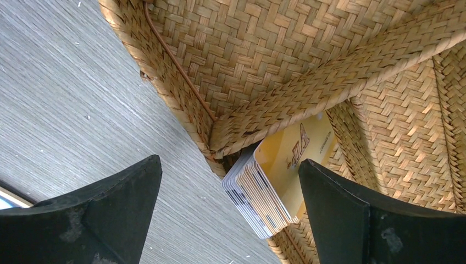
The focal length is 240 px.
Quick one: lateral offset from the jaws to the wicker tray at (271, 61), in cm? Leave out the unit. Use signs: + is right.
+3.0

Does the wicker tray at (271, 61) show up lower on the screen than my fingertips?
no

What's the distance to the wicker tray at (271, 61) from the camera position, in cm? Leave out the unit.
17.2

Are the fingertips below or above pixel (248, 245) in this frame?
above

